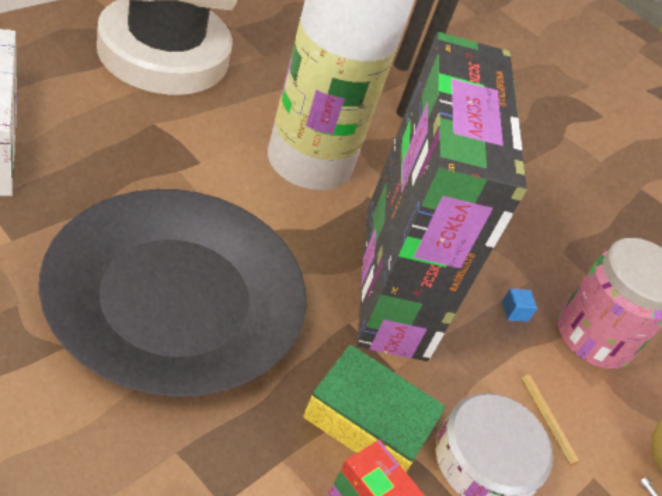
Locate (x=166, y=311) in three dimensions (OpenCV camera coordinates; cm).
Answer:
(-13.1, 5.1, 67.3)

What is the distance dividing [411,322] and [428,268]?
0.218ft

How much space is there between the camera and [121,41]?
837mm

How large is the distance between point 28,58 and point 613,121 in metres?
0.68

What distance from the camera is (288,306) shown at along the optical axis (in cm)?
69.1

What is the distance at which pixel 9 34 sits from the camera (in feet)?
2.43

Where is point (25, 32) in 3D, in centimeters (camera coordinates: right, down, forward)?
(-31.3, -22.1, 86.5)

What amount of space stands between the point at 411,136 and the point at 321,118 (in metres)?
0.11

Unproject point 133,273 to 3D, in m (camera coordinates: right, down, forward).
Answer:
(-0.161, 0.021, 0.690)

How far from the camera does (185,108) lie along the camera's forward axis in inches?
33.35

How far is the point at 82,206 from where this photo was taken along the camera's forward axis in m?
0.73

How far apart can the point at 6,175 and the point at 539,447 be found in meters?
0.48

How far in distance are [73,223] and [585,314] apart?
438mm

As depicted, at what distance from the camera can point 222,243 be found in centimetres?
73.0

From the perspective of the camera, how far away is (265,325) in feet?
2.23

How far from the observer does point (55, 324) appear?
2.041ft

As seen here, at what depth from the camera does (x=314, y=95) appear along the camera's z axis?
2.414 ft
